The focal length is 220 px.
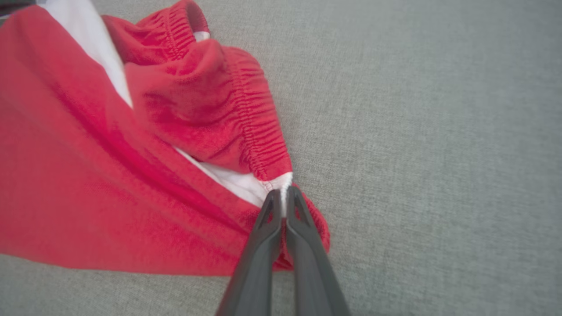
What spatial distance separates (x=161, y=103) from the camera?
9.9 cm

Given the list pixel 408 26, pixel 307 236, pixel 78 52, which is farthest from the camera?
pixel 408 26

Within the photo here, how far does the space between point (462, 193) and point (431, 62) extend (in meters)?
0.085

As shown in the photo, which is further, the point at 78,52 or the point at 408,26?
the point at 408,26

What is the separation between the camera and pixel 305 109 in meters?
0.128

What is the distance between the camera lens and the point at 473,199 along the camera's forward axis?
0.337 feet

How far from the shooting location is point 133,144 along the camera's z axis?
0.111 m

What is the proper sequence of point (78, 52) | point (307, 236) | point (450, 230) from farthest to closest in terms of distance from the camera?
point (78, 52), point (450, 230), point (307, 236)

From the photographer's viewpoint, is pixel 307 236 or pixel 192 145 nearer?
pixel 307 236

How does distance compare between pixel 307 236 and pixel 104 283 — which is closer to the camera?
pixel 307 236

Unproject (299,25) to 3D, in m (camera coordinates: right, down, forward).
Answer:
(0.014, -0.097, 0.159)

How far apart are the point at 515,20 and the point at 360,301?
8.46 inches

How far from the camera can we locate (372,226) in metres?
0.102

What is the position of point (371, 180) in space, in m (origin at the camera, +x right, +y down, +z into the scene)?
(0.046, 0.012, 0.110)

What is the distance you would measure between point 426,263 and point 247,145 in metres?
0.099

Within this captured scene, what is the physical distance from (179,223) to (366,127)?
11.2 centimetres

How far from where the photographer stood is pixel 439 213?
0.334ft

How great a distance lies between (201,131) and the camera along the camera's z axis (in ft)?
0.354

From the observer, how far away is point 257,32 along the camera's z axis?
158 mm

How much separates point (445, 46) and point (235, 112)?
147 mm

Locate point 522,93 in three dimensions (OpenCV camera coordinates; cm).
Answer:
(14.6, -3.8, 12.4)

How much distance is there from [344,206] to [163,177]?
3.74 inches

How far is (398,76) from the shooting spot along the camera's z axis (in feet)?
0.436
